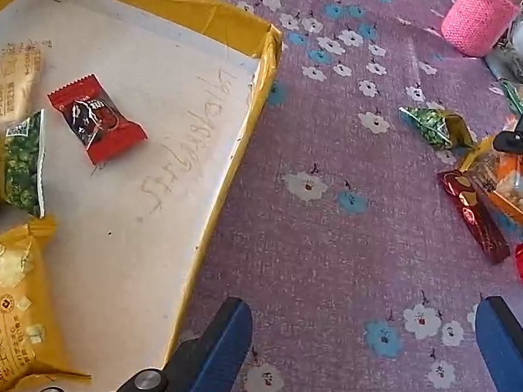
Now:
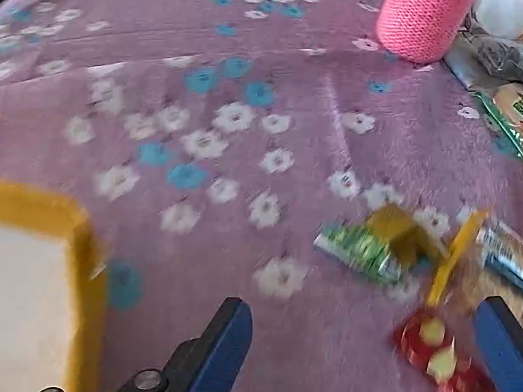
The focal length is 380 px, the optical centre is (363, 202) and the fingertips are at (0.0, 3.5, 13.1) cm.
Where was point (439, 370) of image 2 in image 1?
[466, 201]
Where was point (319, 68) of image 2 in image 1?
[405, 32]
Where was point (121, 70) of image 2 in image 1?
out of view
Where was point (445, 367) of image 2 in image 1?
[470, 201]
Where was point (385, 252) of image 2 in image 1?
[442, 121]
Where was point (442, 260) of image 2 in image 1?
[472, 149]
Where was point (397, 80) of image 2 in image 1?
[452, 58]
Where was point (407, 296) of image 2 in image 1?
[447, 162]
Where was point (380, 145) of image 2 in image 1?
[438, 84]
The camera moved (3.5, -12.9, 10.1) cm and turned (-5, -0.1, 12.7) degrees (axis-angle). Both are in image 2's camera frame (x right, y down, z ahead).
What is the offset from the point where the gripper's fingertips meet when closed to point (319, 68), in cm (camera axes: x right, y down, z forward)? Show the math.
Match in image 1: (405, 32)
Lens distortion: too large to triangulate
Estimated depth ≈ 28.2 cm
Right of the camera ≈ -3.4 cm
Down from the camera ≈ -10.5 cm
From the fingertips = (right, down, depth) - fingertips = (-3.4, -10.5, 28.2) - (0.0, 3.5, 13.1) = (-3.4, -14.0, 15.1) cm
Between the fingers? no
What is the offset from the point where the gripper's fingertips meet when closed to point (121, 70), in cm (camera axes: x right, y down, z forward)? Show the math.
Match in image 1: out of view, so can't triangulate
Estimated depth ≈ 20.3 cm
Right of the camera ≈ -15.9 cm
Down from the camera ≈ -8.7 cm
From the fingertips = (right, down, depth) - fingertips = (-15.9, -8.7, 20.3) - (0.0, 3.5, 13.1) = (-15.9, -12.2, 7.2) cm
Between the fingers? no
